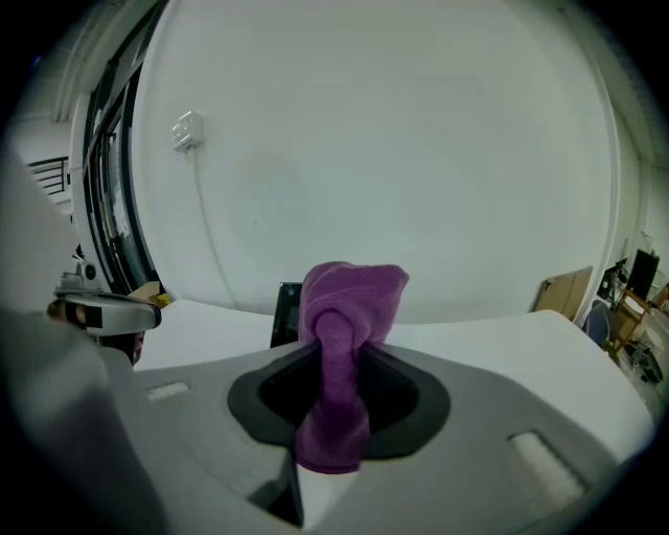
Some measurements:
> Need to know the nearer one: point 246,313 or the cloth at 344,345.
The cloth at 344,345 is closer.
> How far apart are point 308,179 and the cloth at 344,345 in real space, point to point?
Just about 30.7 centimeters.
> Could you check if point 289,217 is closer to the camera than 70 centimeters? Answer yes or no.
Yes
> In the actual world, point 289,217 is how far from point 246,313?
roughly 26.2 centimeters
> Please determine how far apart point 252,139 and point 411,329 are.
50.3 centimeters or so.
